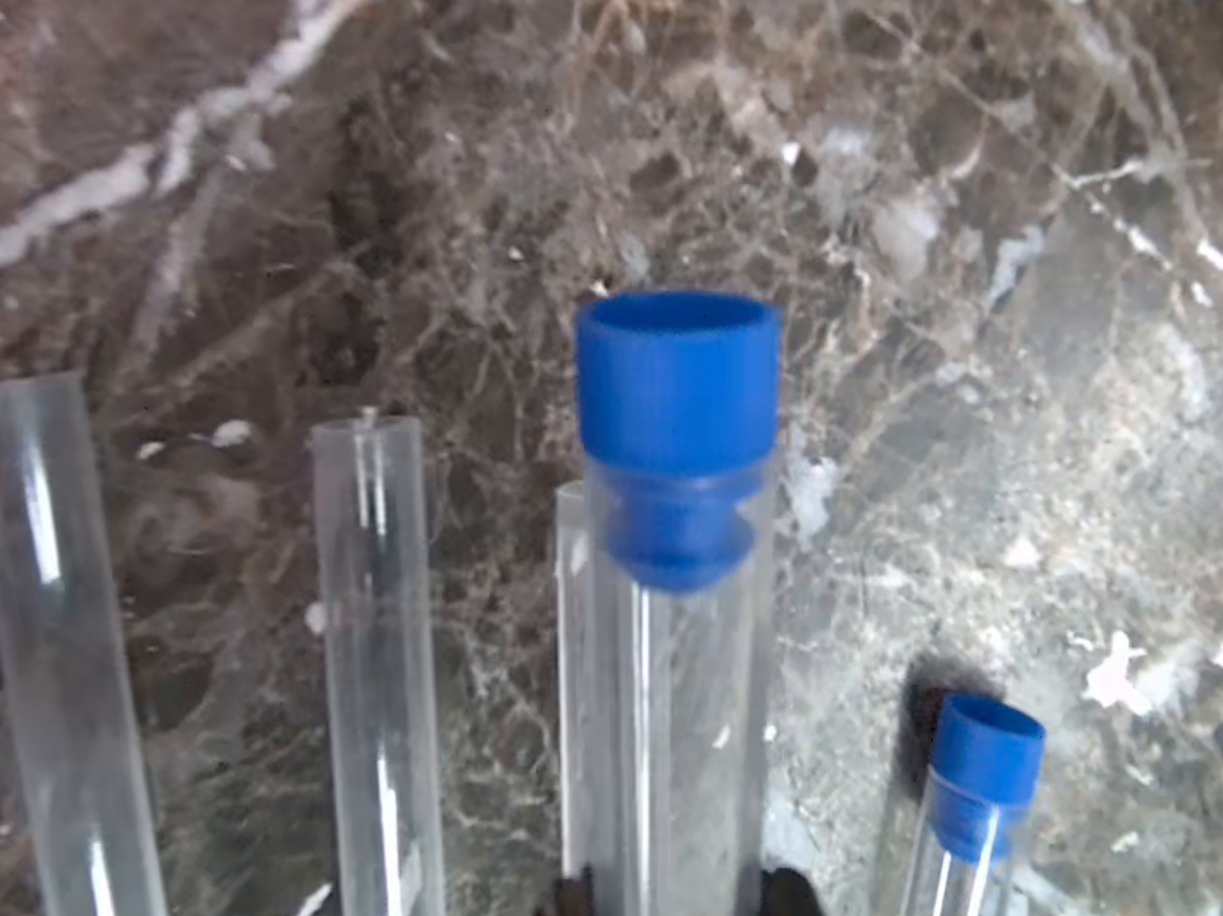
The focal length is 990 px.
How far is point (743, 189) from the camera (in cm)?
15.2
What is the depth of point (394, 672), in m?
0.15
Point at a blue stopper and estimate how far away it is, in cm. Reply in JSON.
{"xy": [987, 742], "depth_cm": 15.0}
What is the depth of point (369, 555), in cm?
14.8
